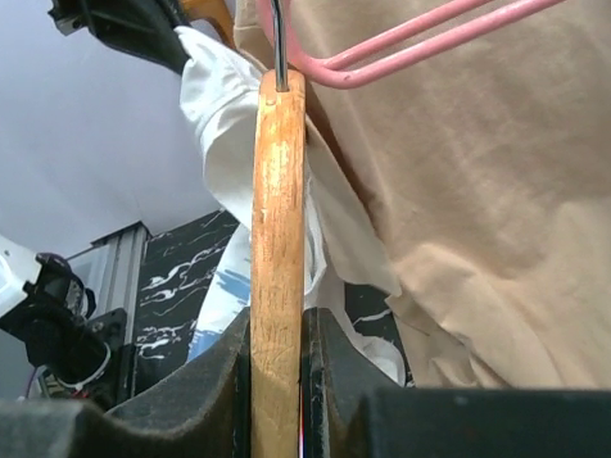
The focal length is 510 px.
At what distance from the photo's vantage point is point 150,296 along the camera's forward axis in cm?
69.0

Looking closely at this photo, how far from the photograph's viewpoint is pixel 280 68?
4.60 inches

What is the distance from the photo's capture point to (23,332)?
51.9 cm

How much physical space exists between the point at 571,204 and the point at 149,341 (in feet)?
1.605

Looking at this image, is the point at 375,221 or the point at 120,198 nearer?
the point at 375,221

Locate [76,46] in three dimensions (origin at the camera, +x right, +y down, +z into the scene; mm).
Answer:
(-309, -245, 696)

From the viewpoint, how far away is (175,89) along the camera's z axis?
2.461ft

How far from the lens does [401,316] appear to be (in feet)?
1.628

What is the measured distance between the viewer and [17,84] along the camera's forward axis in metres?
0.710

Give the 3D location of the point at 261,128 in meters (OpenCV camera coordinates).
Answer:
(-0.010, -0.022, 0.111)

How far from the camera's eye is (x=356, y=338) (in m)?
0.499

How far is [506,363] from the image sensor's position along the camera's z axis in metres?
0.311

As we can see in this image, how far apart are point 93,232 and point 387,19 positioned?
720mm

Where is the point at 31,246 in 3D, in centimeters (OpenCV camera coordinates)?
(-46.0, 3.1, 84.8)

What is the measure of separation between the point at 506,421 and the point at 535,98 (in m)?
0.301

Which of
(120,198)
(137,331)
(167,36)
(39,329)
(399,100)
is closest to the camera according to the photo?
(399,100)

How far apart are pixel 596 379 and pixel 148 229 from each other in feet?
2.359

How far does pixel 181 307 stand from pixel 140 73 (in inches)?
13.34

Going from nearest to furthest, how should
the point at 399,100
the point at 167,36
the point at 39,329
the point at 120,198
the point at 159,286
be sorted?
the point at 399,100 < the point at 167,36 < the point at 39,329 < the point at 159,286 < the point at 120,198

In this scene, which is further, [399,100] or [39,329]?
[39,329]

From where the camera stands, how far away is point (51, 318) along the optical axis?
20.53 inches

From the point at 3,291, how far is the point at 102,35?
0.294 meters

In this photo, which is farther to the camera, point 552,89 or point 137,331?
point 137,331
